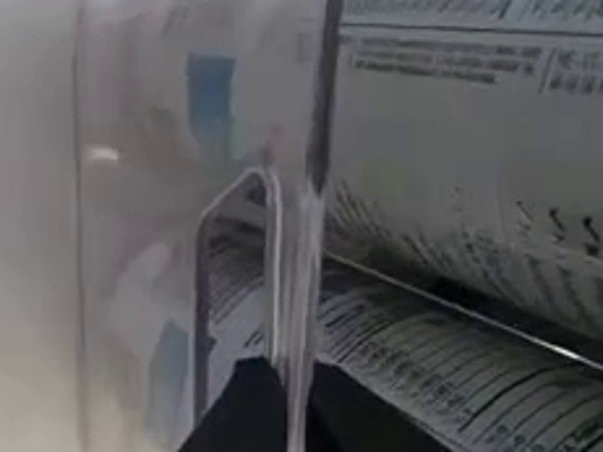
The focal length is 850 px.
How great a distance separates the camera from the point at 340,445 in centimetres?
8.0

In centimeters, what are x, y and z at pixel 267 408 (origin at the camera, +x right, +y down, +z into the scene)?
(-0.4, 1.9, 8.9)

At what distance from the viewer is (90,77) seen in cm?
19.2

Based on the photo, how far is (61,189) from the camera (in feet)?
0.631

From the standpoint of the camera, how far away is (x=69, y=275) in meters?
0.199

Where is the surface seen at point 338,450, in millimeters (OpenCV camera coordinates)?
(3, 21, 80)

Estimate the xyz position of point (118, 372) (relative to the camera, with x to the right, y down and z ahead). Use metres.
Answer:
(-0.047, 0.037, 0.210)

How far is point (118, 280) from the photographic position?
20.5 cm

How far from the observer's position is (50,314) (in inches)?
7.80

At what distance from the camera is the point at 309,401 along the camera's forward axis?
3.63 inches

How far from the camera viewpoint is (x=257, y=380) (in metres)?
0.098

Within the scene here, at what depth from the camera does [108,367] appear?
0.690 ft
